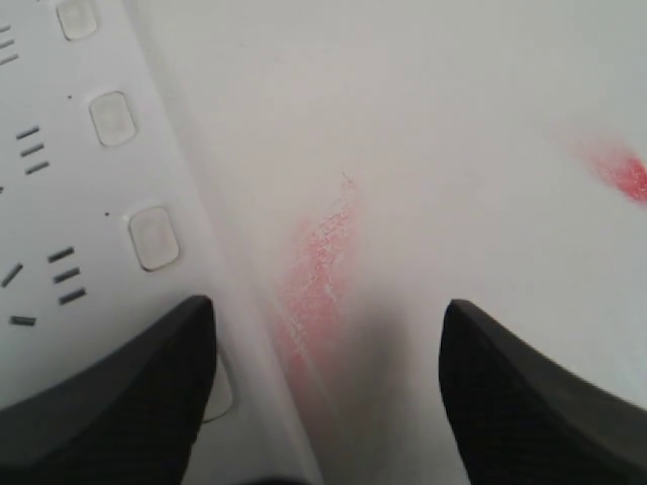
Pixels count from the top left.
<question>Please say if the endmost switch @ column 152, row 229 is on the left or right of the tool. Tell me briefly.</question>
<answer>Easy: left.</answer>
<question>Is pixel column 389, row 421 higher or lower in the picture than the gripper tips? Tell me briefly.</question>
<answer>In the picture, pixel column 389, row 421 appears lower than the gripper tips.</answer>
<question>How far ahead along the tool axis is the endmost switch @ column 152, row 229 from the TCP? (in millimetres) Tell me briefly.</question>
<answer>The endmost switch @ column 152, row 229: 31 mm.</answer>
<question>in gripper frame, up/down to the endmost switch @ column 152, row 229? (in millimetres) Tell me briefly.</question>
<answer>Should be 23 mm up.</answer>
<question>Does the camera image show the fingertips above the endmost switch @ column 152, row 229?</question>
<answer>No.</answer>
